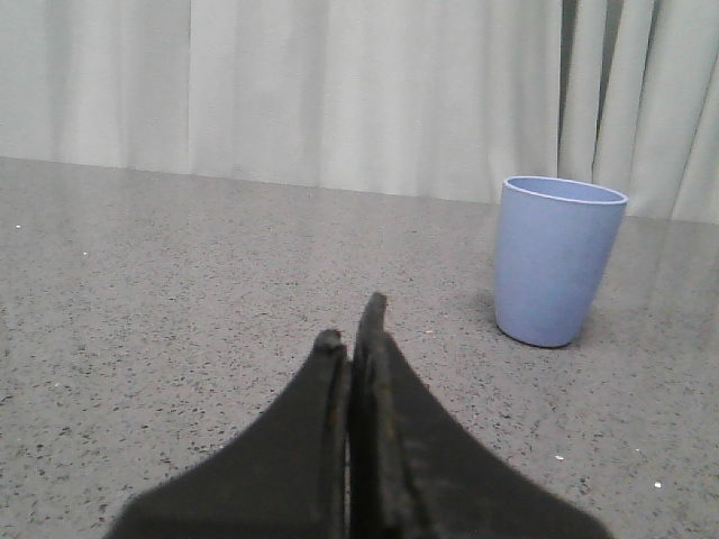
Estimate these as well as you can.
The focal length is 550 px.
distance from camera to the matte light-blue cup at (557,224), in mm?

339 mm

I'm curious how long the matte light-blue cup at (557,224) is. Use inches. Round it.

5 in

